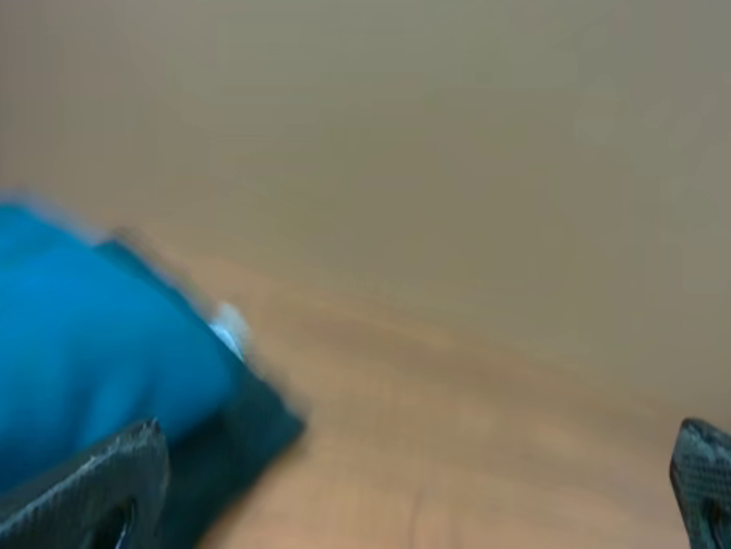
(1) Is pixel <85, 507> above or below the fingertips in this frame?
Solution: Pixel <85, 507> appears below the fingertips in the frame.
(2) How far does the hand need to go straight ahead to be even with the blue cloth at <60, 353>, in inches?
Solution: About 5.1 inches, forward only.
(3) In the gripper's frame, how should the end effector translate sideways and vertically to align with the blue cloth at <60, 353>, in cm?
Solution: Go 17.2 centimeters to the left and 7.5 centimeters down.
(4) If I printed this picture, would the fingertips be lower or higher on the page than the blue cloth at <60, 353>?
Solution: In the picture, the fingertips appear lower than the blue cloth at <60, 353>.
